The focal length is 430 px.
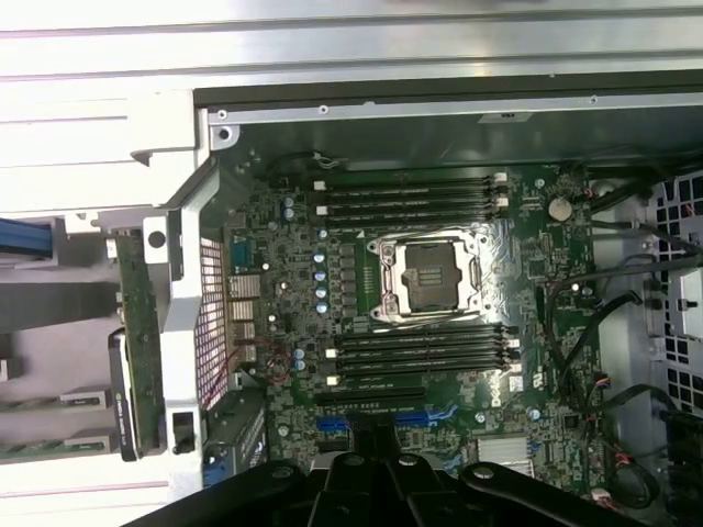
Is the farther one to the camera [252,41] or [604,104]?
[252,41]

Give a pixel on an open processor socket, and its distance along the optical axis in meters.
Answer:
[427,275], 0.361 meters

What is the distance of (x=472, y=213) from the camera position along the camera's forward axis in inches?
14.27

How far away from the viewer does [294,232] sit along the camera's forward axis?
1.186ft

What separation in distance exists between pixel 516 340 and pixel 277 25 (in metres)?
0.343

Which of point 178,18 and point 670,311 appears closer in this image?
point 670,311

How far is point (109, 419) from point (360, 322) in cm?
22.8

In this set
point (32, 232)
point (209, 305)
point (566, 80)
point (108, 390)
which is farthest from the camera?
point (108, 390)

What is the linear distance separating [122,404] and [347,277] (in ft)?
0.616

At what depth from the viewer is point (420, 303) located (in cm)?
36.0

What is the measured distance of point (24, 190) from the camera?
1.233 feet

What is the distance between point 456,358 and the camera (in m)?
0.360

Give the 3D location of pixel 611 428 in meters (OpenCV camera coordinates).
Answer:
(0.226, 0.139, 0.372)

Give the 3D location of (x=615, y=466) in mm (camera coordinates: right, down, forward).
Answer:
(225, 168, 363)

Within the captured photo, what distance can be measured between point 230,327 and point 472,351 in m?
0.198

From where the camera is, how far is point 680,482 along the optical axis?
35.1 centimetres

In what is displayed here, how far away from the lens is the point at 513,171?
1.206 ft

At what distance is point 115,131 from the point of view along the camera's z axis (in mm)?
380
